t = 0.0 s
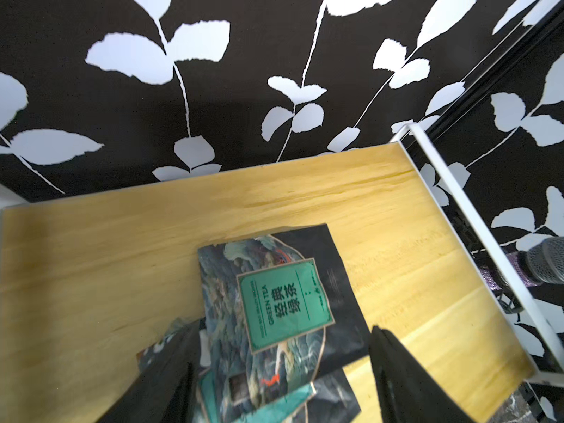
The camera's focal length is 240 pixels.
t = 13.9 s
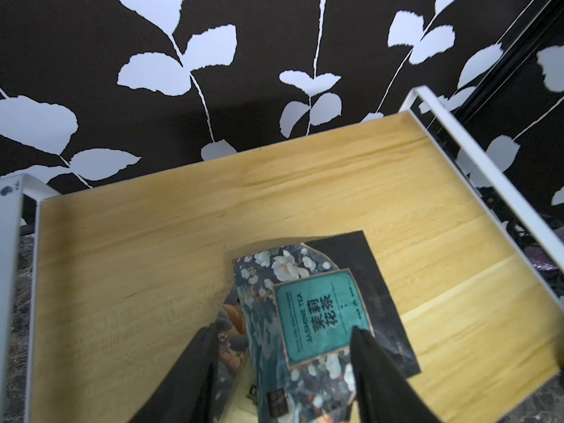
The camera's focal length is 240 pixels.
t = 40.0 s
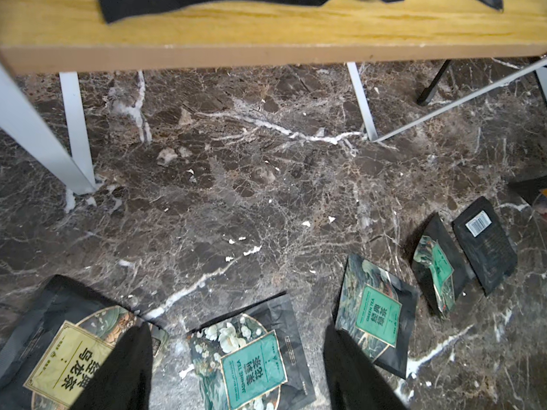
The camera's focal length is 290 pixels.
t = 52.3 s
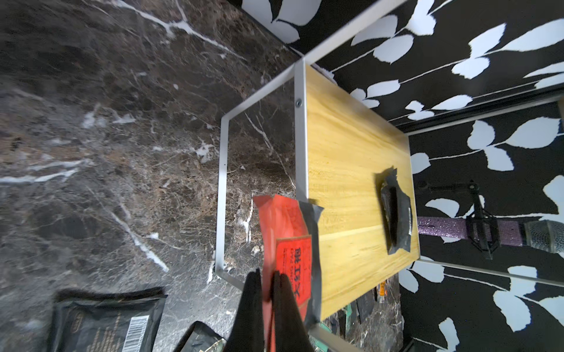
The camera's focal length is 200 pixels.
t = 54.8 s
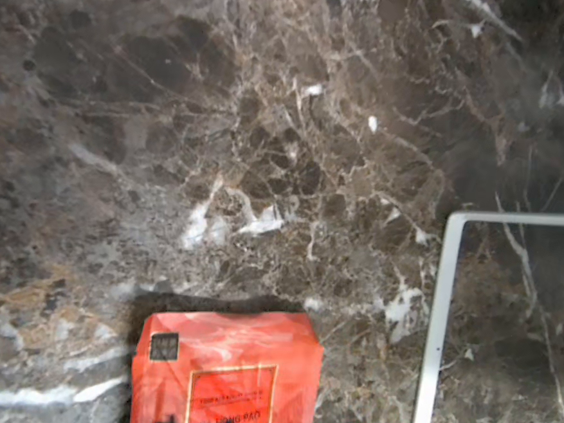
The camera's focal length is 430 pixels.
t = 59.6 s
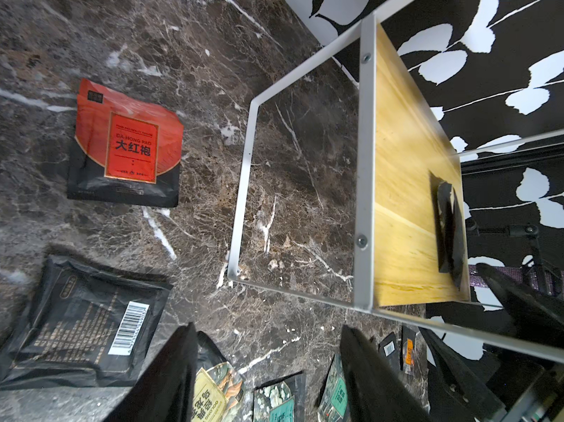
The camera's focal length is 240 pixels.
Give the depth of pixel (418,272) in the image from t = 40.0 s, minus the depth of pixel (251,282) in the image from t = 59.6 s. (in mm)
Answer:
63
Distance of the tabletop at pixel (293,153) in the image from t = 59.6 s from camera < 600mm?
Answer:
Yes.
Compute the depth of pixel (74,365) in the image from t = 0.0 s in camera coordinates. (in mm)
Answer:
111
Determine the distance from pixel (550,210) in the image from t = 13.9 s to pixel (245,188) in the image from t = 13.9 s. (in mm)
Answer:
729
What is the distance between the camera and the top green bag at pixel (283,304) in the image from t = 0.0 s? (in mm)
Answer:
132
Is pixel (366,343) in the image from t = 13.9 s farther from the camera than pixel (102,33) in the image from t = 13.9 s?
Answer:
No.
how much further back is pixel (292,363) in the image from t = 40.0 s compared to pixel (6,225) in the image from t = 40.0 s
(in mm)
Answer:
71
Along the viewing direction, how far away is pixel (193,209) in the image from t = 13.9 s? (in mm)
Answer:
158
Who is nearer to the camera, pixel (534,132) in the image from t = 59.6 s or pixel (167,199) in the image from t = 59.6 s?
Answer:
pixel (167,199) in the image from t = 59.6 s
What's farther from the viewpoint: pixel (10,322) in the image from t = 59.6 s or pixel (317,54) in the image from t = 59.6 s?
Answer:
pixel (317,54) in the image from t = 59.6 s
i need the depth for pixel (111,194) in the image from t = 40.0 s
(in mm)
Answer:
208
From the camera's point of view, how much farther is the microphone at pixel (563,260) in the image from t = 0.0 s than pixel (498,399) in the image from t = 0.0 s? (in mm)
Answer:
93
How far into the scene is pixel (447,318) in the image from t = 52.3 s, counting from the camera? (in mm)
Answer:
649
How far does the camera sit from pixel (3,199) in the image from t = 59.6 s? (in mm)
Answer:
148
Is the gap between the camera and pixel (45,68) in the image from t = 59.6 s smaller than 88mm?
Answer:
No.
